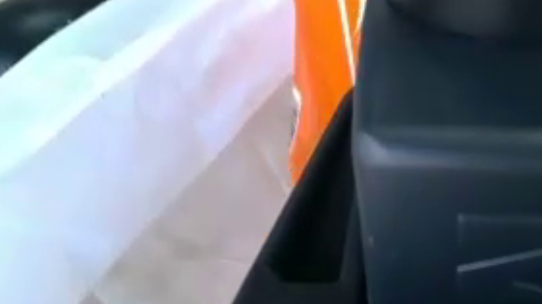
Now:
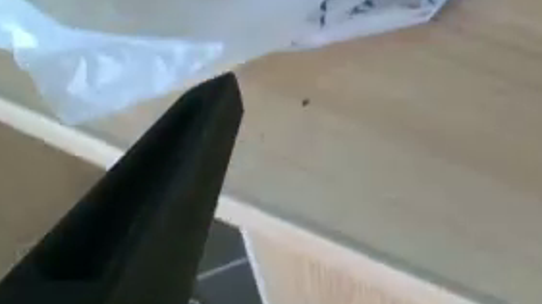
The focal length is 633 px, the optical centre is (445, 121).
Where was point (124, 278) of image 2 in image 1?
on the gripper
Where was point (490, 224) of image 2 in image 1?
out of view
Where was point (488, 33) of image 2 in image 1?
out of view
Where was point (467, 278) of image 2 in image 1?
out of view
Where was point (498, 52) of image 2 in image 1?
out of view
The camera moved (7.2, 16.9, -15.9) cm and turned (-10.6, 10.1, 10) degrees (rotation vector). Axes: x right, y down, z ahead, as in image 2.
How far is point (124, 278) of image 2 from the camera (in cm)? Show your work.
In image 1: it moves with the camera, so can't triangulate
Estimated depth ≈ 7.4 cm
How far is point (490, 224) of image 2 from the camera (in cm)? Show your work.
In image 1: out of view, so can't triangulate
Estimated depth ≈ 20.9 cm
